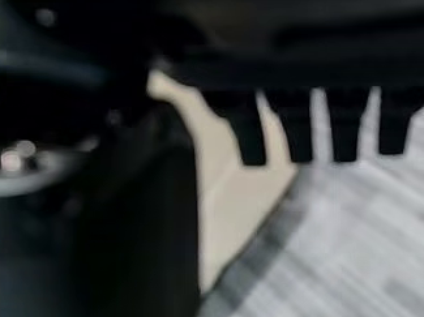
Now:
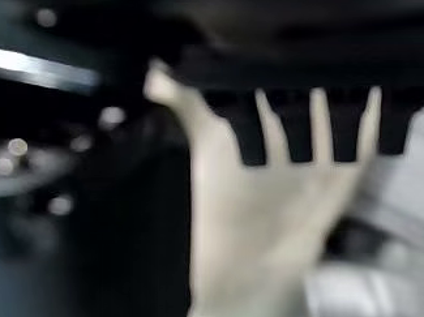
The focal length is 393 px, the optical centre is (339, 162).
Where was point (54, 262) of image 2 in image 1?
on the gripper
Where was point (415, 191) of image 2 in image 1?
[331, 258]
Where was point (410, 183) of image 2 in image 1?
[328, 250]
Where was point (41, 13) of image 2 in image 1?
on the gripper
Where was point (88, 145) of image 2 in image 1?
on the gripper
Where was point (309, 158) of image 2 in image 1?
on the gripper
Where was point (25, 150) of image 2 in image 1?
on the gripper
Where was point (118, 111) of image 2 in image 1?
on the gripper
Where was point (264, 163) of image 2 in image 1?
on the gripper
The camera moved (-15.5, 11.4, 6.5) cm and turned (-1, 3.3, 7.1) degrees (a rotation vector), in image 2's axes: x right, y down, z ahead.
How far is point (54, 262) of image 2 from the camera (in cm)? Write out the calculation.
Match in image 1: it moves with the camera, so can't triangulate
Estimated depth ≈ 6.2 cm
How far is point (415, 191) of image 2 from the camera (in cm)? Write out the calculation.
Match in image 1: (331, 258)
Lens distortion: small
With the camera's turn undone = (331, 258) rotated by (1, -3.3, -7.1) degrees = (320, 253)
Disparity in x = 320 - 415 = -95 px
Pixels from centre = 320 - 339 = -19 px
Depth = (focal length · move right - pixels from centre · move ahead) / disparity = (393 · (-15.5) - (-19) · 6.5) / (-95) = (-6091.5 - (-123.5)) / (-95) = -5968 / (-95) = 62.8 cm
